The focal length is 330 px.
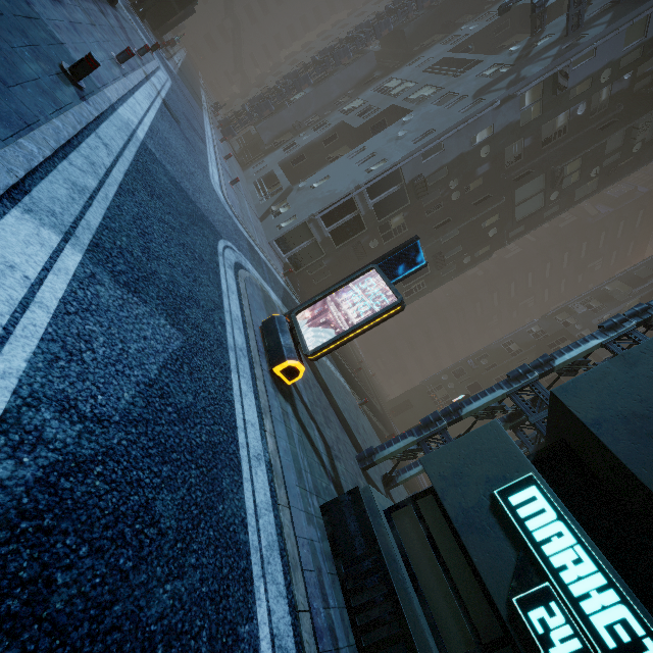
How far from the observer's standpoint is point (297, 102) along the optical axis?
94.8 feet

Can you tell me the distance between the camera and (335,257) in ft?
74.1

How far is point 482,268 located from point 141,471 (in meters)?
56.0

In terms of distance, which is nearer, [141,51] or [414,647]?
[414,647]

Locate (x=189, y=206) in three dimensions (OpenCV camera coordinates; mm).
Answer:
(-3655, -3193, 8695)

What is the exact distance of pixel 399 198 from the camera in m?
19.6

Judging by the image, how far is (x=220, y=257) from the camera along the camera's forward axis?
884 cm

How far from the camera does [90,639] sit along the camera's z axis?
6.59 ft

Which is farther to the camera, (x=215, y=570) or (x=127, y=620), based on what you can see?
(x=215, y=570)

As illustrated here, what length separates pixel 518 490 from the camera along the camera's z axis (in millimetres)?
4789

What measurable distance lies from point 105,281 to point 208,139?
1944cm

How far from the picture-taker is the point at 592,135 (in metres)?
21.2

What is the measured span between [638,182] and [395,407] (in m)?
51.8

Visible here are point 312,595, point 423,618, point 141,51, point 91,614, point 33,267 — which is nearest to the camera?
point 91,614

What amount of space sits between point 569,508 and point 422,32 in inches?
1447

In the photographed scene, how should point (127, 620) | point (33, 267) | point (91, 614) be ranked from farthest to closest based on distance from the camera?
point (33, 267) → point (127, 620) → point (91, 614)

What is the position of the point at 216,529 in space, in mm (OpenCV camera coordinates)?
(-1157, 2137, 3445)

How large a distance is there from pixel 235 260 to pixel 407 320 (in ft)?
148

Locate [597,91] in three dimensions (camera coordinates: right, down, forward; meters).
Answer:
(15.54, -13.49, 18.73)

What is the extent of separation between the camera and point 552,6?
22.0 metres

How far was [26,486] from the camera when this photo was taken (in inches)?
83.7

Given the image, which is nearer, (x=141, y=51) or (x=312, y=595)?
(x=312, y=595)

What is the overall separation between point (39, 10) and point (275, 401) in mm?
9150
